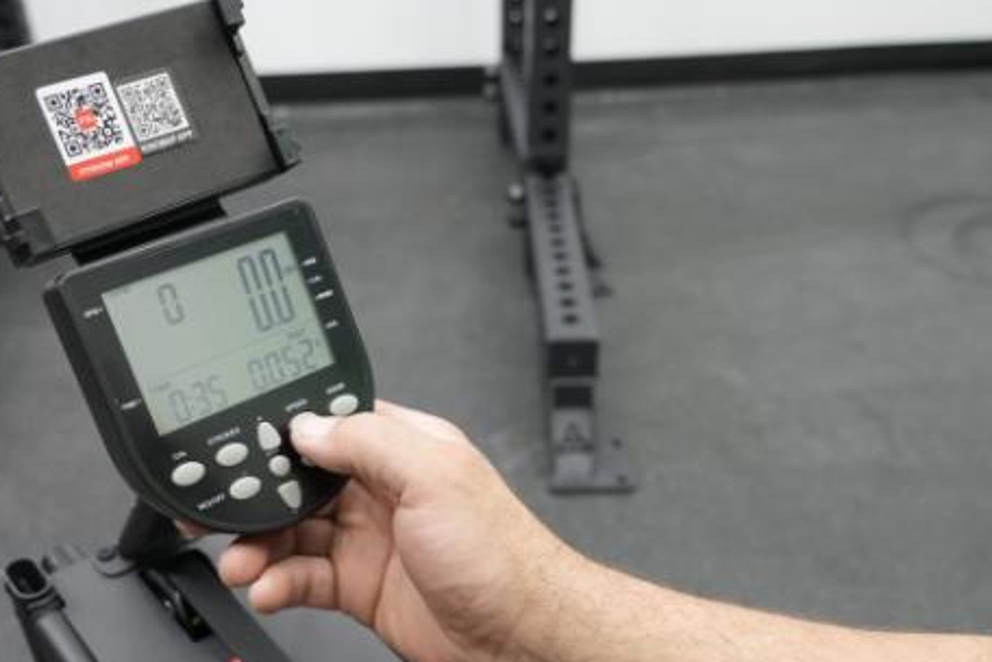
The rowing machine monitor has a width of 4.5 inches.
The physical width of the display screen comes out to 3.2 inches.
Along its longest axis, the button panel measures 3.4 inches.
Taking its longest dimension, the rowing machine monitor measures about 8.9 inches.
